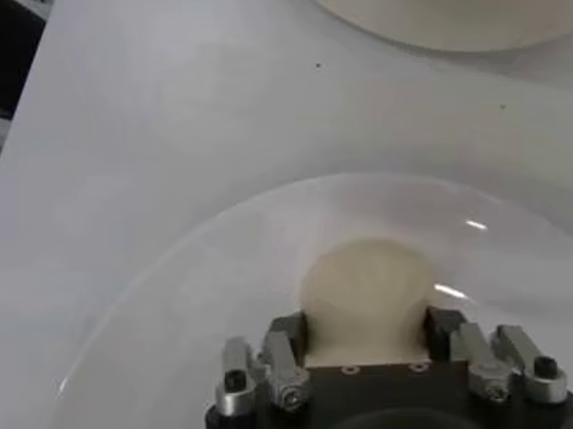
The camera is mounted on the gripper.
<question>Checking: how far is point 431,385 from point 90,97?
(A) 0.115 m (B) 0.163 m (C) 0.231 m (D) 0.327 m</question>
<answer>C</answer>
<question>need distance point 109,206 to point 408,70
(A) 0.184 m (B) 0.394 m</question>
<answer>A</answer>
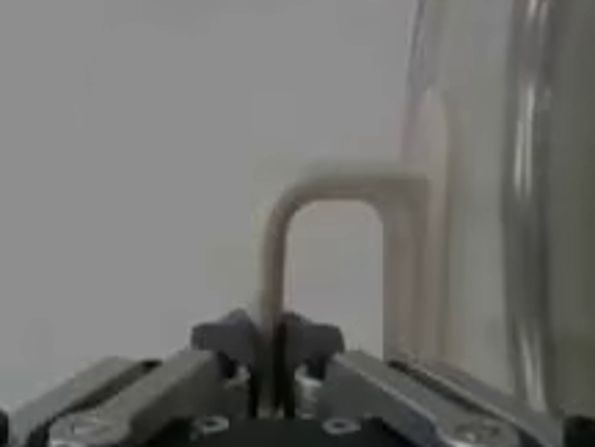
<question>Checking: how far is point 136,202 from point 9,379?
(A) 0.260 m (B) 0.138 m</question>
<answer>B</answer>
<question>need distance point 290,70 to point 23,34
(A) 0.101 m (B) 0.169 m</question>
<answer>B</answer>
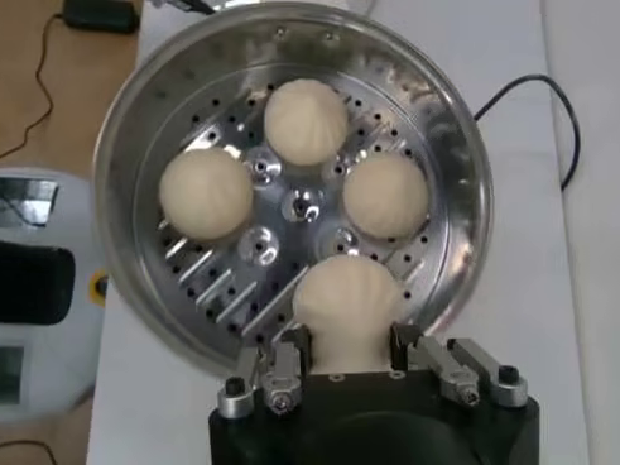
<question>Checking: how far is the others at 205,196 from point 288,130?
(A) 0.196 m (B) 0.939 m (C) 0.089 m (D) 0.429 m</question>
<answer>C</answer>
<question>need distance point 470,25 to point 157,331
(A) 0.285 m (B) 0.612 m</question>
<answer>B</answer>
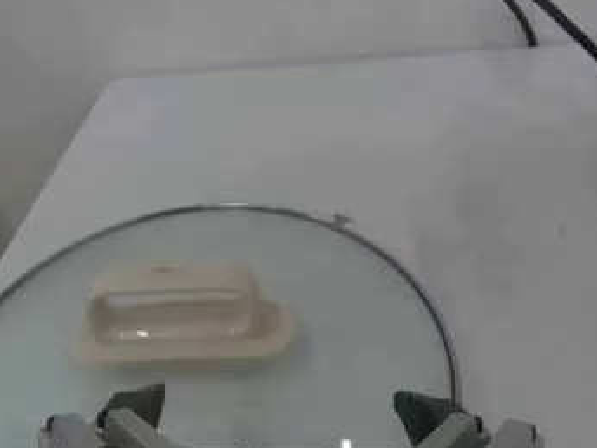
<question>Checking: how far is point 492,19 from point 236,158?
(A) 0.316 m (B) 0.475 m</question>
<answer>A</answer>
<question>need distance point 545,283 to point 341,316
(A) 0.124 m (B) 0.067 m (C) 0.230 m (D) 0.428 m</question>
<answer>A</answer>
